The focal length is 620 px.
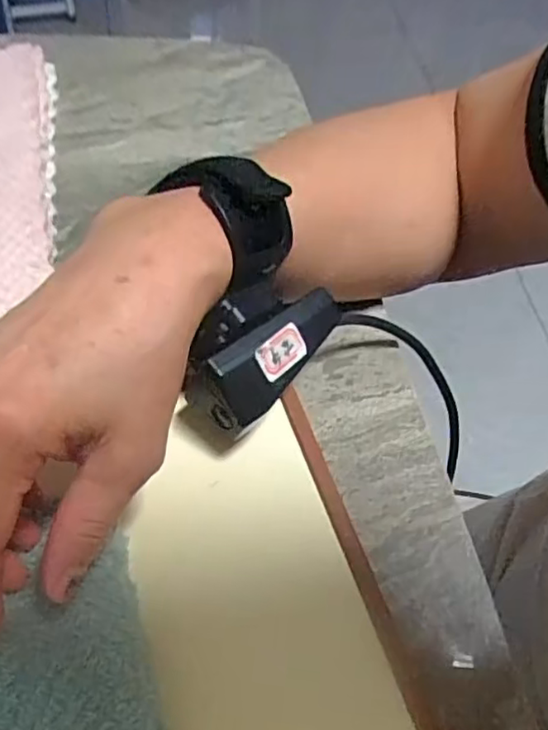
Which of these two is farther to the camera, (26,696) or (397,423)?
(397,423)

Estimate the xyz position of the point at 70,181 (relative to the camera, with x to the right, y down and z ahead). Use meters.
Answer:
(-0.118, -0.102, 0.377)

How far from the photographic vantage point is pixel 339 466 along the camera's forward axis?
28.2 centimetres

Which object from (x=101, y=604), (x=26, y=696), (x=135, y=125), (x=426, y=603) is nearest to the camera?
(x=26, y=696)

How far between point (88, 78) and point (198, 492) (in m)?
0.302

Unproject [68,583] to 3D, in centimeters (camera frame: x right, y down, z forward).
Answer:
(-6.9, 7.3, 19.6)

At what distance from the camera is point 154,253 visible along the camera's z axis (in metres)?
0.213

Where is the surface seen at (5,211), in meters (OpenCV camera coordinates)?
(-0.140, -0.078, 0.335)

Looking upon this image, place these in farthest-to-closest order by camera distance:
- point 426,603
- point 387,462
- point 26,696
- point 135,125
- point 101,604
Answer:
point 135,125 → point 387,462 → point 426,603 → point 101,604 → point 26,696

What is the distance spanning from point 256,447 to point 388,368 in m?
0.089

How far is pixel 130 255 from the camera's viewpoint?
0.691 feet

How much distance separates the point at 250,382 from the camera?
0.807ft

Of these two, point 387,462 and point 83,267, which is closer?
point 83,267

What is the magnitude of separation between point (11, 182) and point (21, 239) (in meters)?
0.042

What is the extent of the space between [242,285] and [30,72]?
24.8 centimetres

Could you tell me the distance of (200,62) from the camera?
0.450 metres

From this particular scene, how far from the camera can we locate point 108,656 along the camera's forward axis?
0.648ft

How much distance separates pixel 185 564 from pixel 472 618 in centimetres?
11.7

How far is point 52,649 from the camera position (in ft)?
0.650

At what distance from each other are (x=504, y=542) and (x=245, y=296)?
0.288m

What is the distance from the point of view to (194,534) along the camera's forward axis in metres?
0.237

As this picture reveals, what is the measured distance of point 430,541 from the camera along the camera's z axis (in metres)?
0.260

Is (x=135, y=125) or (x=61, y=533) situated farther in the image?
(x=135, y=125)
